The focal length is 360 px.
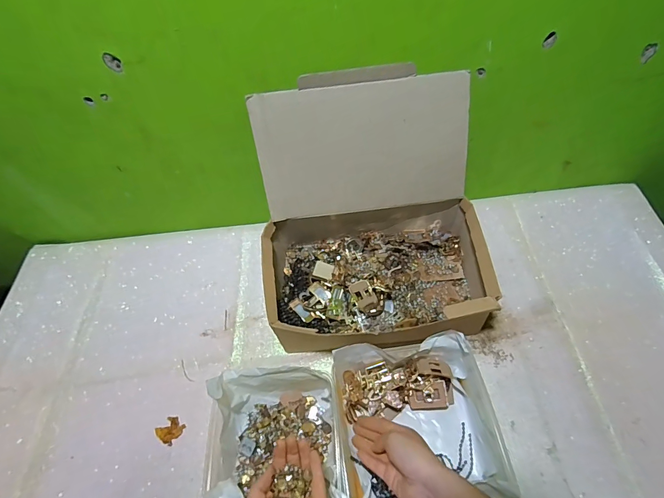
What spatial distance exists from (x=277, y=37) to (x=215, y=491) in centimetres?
55.4

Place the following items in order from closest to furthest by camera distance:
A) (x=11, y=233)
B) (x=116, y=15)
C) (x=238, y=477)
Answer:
(x=116, y=15), (x=238, y=477), (x=11, y=233)

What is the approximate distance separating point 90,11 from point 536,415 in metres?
0.749

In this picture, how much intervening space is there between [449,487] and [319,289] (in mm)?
309

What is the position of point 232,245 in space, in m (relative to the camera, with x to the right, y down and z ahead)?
(-0.188, -0.007, 0.701)

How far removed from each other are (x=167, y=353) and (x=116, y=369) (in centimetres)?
8.2

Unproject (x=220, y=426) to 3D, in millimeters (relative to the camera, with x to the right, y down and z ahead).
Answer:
(-142, 228, 473)

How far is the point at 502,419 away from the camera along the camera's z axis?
1.602ft

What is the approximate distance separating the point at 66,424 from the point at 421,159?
66.4 centimetres

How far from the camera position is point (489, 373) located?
1.714 ft

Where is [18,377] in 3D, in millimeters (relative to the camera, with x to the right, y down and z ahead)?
(-490, 201, 596)

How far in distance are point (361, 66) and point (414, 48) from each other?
72 millimetres

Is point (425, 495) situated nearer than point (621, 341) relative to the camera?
Yes

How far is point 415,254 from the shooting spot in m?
0.633

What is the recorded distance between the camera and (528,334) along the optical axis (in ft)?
1.791

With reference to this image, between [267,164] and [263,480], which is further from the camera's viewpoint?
[267,164]

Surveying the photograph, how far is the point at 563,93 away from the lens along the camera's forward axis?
535 millimetres

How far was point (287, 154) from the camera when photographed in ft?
1.785

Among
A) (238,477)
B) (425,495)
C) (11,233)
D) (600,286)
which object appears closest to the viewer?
(425,495)

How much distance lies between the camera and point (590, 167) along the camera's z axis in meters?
0.679

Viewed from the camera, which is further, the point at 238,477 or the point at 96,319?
the point at 96,319

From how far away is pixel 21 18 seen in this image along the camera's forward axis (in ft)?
1.388

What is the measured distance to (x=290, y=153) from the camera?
54.3 centimetres
